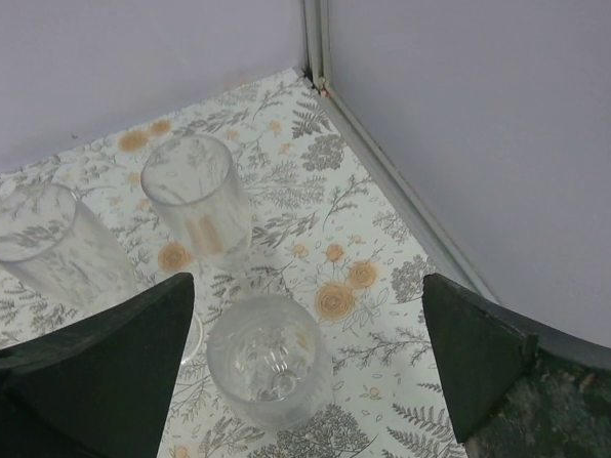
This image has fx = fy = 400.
far object the spot at pixel [160, 22] vs the spot at pixel [154, 201]:
the spot at pixel [160, 22]
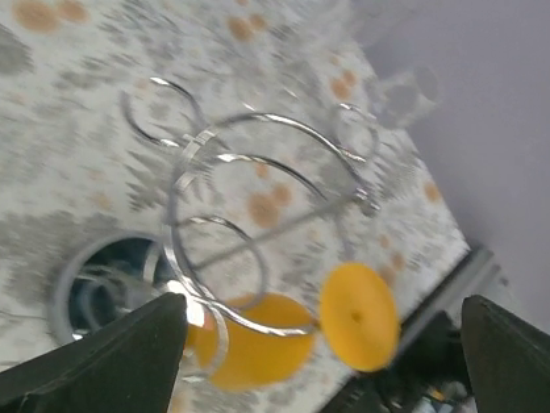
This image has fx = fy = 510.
far object the spot at pixel [353, 353] vs the spot at pixel [496, 347]:
the spot at pixel [353, 353]
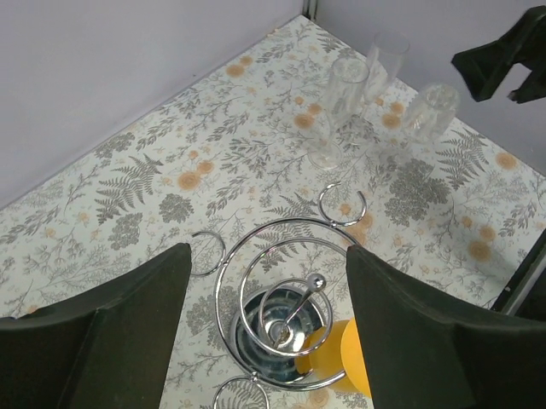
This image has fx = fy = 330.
far object the spot at pixel [72, 321] vs the spot at pixel [288, 198]:
the spot at pixel [288, 198]
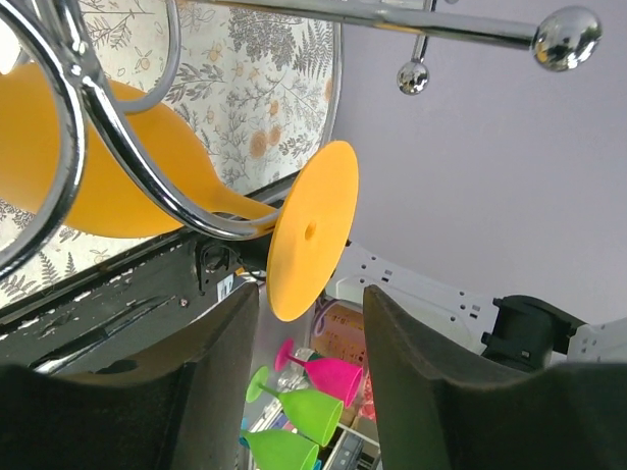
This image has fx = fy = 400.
far object the spot at pixel [258, 279] vs the spot at pixel [152, 224]:
the spot at pixel [258, 279]
